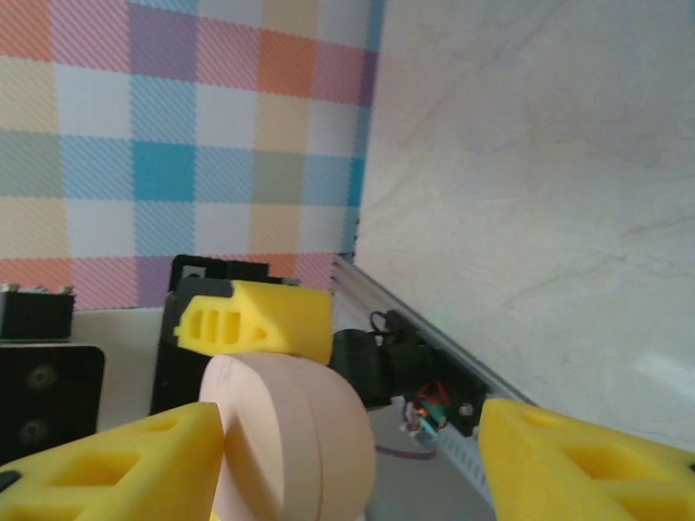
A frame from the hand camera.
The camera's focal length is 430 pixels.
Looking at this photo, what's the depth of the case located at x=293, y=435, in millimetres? Maybe 82 mm.
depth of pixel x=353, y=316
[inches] Estimated at 28.7 in.
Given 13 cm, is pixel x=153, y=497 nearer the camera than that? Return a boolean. true
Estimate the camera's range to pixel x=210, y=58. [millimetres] Estimated at 604 mm.
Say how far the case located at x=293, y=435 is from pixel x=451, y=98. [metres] About 0.478 m apart.
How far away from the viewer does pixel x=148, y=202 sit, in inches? 24.8 in.
